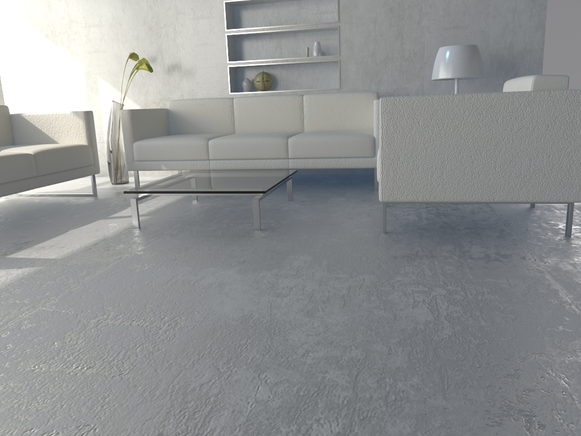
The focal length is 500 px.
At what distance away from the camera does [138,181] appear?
12.1 feet

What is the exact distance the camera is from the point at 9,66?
461cm

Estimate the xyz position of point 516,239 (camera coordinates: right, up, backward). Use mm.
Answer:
(928, -90, -2071)

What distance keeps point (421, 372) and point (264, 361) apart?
1.15 feet

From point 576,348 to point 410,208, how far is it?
63.8 inches

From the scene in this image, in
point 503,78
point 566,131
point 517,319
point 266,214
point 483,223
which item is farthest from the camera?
point 503,78

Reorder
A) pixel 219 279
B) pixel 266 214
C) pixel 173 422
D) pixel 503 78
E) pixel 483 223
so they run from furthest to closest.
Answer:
pixel 503 78
pixel 266 214
pixel 483 223
pixel 219 279
pixel 173 422

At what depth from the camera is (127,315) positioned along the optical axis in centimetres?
145

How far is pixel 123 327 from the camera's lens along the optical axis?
137 cm

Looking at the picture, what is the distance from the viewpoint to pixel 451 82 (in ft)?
12.7

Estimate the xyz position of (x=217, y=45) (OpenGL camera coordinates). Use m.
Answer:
(-0.60, 1.43, -4.17)

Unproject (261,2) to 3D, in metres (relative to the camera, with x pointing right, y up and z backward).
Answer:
(-0.24, 1.79, -4.18)

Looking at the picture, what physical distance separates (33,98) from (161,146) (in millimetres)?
1894

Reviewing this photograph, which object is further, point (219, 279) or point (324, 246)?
point (324, 246)

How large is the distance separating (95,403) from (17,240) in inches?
64.6

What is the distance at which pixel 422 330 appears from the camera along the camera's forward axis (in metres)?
1.29

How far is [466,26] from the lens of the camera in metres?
3.75

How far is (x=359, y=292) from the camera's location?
157 centimetres

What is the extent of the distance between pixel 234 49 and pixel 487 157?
2.89 metres

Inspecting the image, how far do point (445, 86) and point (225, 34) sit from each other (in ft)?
5.94

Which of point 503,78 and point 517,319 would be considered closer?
point 517,319

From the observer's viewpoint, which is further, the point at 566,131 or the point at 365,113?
the point at 365,113

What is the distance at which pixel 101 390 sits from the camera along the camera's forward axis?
1.07 metres
